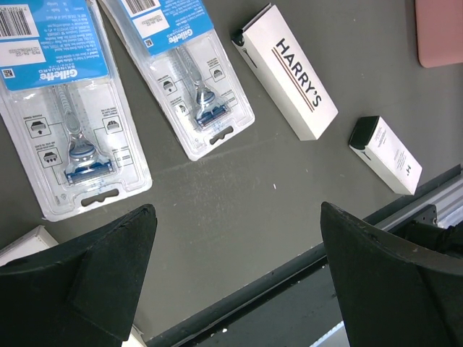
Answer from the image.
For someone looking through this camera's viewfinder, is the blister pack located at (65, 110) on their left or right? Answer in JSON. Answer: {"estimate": "left"}
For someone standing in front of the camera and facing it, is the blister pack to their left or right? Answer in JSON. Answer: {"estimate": "right"}
